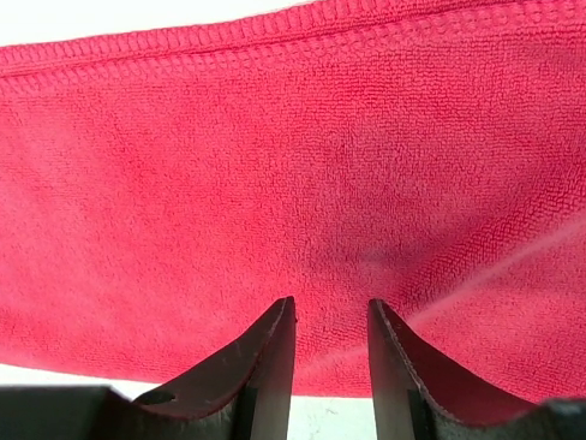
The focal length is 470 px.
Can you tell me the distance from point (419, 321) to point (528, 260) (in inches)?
1.76

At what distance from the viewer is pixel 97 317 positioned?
0.750 feet

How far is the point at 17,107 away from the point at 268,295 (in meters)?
0.12

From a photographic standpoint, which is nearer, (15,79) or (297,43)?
(297,43)

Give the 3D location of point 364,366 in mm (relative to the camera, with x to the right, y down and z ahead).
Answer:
(29, 60, 188)

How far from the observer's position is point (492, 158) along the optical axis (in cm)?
13.8

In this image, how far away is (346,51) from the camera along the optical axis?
0.14 meters

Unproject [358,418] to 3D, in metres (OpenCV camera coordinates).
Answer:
(0.030, 0.090, 0.207)

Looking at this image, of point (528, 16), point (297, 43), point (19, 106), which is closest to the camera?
point (528, 16)

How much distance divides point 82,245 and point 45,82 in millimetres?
68

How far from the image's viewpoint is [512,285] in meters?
0.15

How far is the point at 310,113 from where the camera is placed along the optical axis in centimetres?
15.1

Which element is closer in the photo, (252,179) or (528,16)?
(528,16)

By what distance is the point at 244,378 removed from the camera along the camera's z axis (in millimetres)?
83

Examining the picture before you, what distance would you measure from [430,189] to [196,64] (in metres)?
0.08

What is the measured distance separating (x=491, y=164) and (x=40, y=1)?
153 millimetres

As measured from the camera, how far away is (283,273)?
0.595ft

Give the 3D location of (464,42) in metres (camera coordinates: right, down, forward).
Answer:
(0.046, -0.048, 0.127)

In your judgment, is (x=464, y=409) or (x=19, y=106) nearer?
(x=464, y=409)

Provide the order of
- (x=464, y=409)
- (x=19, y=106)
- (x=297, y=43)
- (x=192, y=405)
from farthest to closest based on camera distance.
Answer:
(x=19, y=106), (x=297, y=43), (x=192, y=405), (x=464, y=409)

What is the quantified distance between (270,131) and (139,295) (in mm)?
102

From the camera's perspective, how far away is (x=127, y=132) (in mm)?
175

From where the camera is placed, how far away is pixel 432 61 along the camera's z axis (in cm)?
13.2
